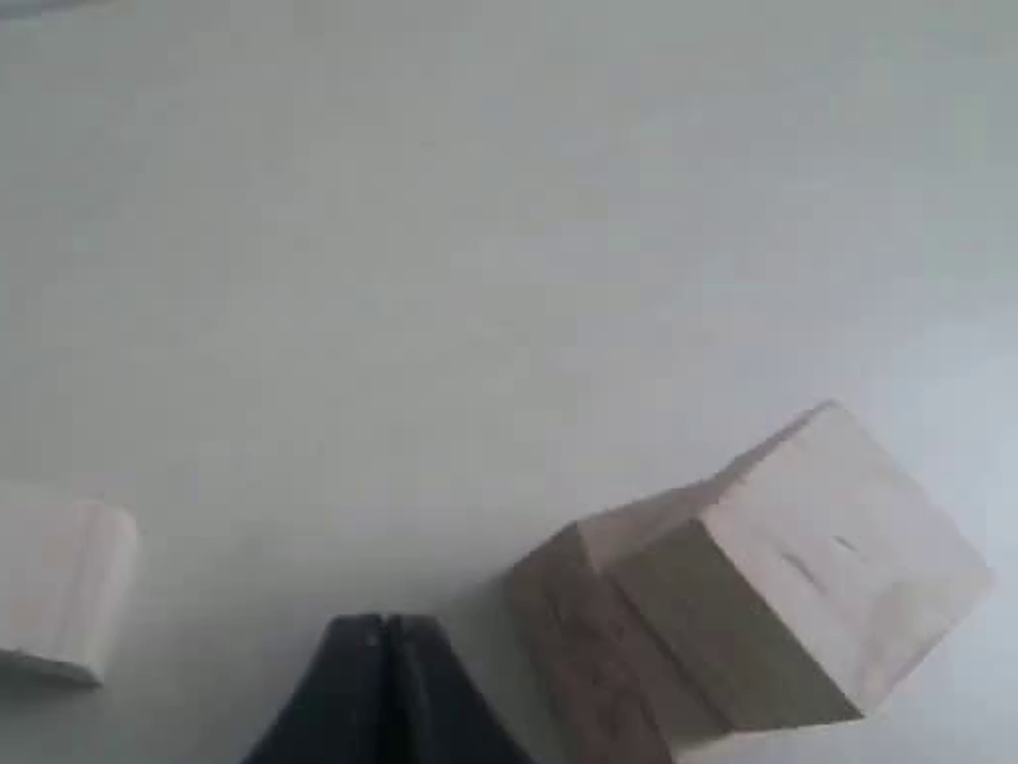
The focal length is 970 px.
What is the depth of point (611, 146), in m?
0.46
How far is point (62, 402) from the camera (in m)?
0.37
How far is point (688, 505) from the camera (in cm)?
28.1
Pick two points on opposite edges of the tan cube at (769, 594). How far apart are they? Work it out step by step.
Physical size ≈ 14.3 cm
Endpoints: (554, 697), (941, 513)
Size in the image = sqrt((941 - 554)^2 + (697 - 513)^2) = 429 px
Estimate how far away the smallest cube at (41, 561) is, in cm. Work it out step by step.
Physical size ≈ 5.1 cm
Endpoints: (11, 660), (63, 494)
Size in the image = sqrt((63 - 11)^2 + (660 - 494)^2) = 174 px
Distance from the camera = focal length * physical size / size in the image = 970 * 5.1 / 174 = 28.4 cm
